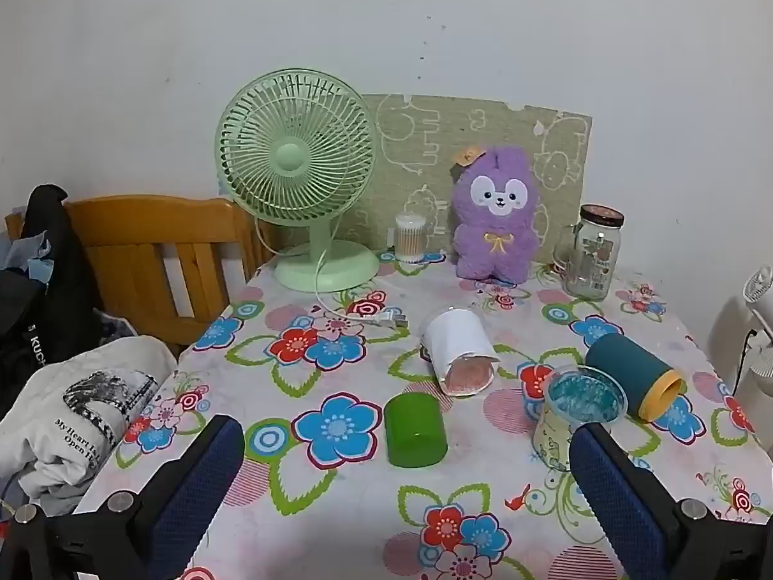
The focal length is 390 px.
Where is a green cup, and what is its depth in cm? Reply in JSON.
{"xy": [414, 430], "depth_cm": 30.1}
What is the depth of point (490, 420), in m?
0.371
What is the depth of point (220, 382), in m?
0.404
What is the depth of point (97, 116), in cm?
60.8
